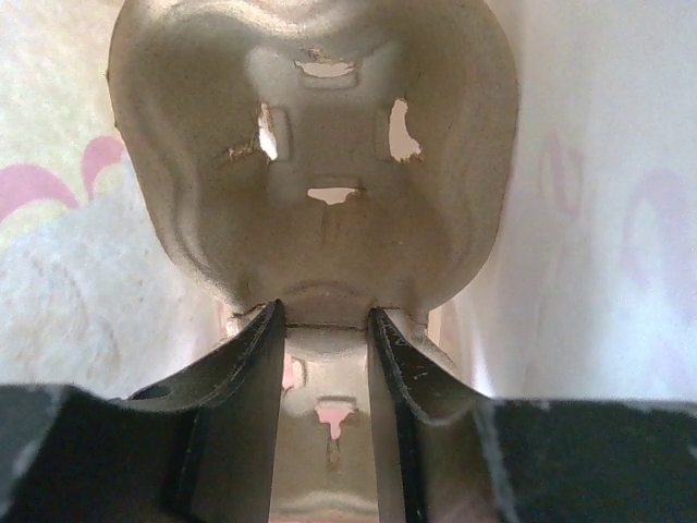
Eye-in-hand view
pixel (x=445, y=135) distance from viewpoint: 12.3 centimeters
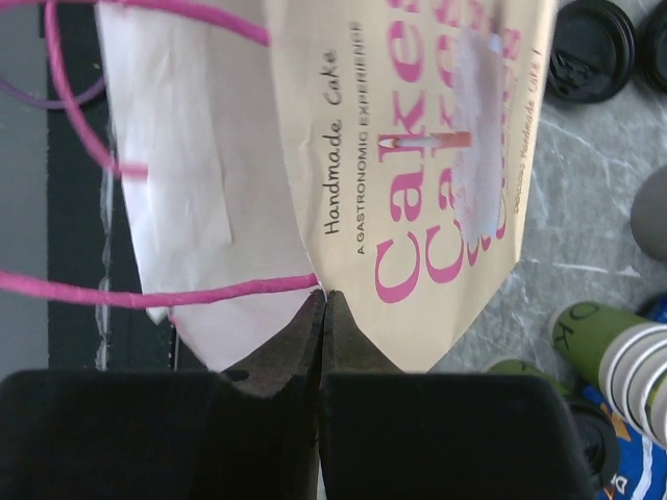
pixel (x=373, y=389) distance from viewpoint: 3.3 centimeters
